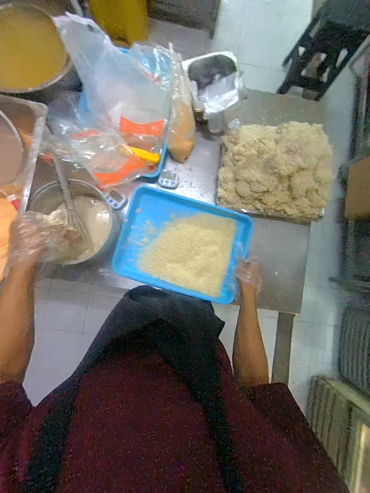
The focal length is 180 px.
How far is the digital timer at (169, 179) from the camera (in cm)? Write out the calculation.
Endpoints: (157, 180), (179, 180)
True size: about 7.7 cm
Size in the image = 179 - 157 = 22 px
Distance = focal length * true size / size in the image = 180 * 7.7 / 22 = 63.0 cm
